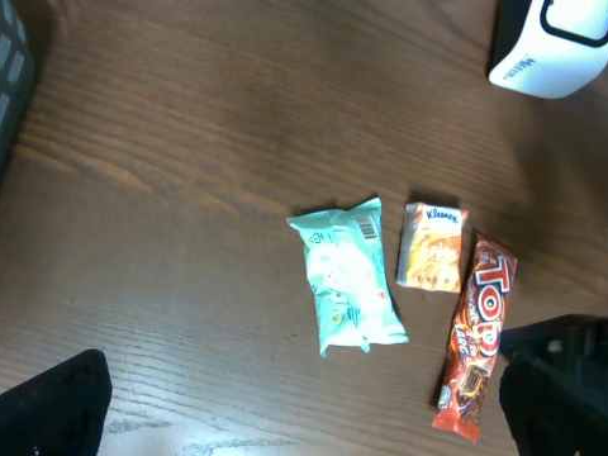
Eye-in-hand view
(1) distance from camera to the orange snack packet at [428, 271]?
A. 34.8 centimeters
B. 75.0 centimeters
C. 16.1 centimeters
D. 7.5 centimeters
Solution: A
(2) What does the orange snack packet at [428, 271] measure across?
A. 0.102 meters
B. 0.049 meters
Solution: B
